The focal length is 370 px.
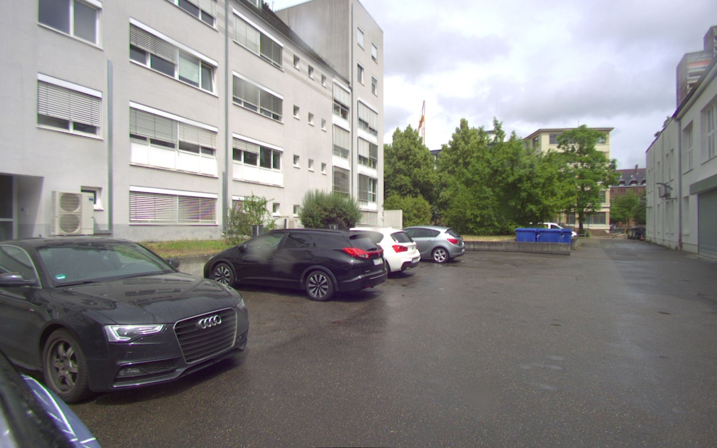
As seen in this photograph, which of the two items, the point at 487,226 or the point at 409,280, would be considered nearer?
the point at 409,280

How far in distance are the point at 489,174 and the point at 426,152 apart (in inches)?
752

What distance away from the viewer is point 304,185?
2437 centimetres

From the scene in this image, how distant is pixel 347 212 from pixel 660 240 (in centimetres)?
2868

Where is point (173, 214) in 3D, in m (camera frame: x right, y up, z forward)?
(-7.52, 0.32, 15.62)

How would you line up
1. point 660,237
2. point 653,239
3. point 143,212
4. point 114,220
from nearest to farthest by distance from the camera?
1. point 114,220
2. point 143,212
3. point 660,237
4. point 653,239

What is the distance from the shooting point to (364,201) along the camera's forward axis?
33.0m

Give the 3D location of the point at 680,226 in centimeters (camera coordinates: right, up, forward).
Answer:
(2116, -20, 2406)

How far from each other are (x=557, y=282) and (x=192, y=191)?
47.1 ft

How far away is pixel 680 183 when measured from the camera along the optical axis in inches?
946

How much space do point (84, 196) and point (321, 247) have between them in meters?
9.07

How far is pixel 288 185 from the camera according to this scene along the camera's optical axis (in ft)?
74.4

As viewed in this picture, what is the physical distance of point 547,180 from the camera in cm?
2694

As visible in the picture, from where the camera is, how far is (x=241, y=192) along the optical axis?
19107 mm

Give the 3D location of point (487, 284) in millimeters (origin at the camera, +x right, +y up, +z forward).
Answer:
(3411, -1519, 9426)

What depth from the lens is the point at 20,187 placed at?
12.0m

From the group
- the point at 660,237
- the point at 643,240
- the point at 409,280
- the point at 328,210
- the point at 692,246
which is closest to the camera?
the point at 409,280

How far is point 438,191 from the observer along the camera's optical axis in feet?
152

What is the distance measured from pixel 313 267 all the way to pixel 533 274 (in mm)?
7965

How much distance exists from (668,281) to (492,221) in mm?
17815

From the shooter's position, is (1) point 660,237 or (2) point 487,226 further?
(1) point 660,237

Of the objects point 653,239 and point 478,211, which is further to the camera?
point 653,239

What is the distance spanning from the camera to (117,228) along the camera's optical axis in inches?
528
